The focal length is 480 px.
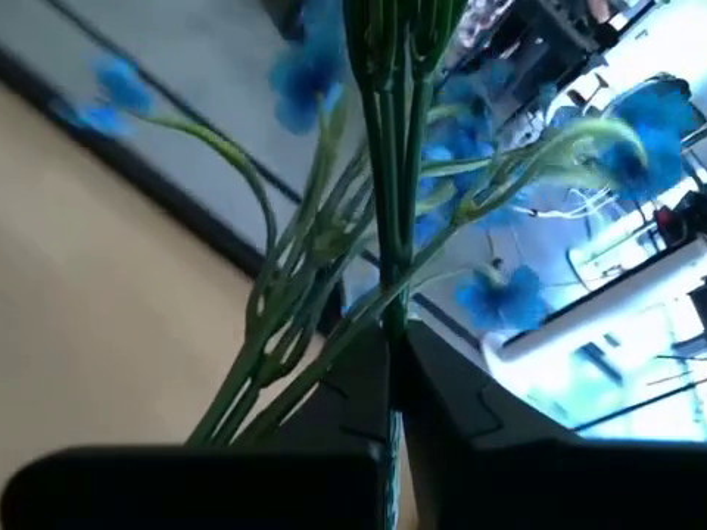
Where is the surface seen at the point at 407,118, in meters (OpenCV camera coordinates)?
(0.011, -0.030, 0.097)

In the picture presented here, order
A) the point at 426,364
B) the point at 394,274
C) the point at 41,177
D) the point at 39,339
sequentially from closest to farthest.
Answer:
the point at 426,364 → the point at 394,274 → the point at 39,339 → the point at 41,177

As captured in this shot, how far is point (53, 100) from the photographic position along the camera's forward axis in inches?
16.18

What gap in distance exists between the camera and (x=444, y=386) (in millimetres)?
72

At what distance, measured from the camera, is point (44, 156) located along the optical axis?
37.6 cm

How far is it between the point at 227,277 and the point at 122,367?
119 millimetres

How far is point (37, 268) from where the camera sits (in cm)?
32.5

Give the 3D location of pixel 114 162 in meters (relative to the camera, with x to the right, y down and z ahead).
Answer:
(-0.210, -0.090, 0.412)

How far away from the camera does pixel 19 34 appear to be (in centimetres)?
43.0

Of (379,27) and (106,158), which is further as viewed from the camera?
(106,158)

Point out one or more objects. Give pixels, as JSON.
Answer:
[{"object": "blue blossoms", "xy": [498, 287]}]

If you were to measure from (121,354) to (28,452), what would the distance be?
3.09 inches

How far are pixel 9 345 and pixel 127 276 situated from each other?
3.58 inches

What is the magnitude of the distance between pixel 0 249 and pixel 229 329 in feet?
0.546

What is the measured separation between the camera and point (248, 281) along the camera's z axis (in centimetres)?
42.5

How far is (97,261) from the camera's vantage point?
353 millimetres

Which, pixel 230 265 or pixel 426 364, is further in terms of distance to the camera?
pixel 230 265

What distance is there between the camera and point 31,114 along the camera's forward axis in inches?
15.38
